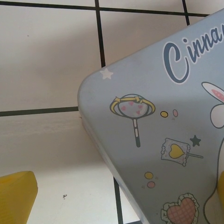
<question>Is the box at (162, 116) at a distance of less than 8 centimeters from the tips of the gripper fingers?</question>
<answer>Yes.</answer>
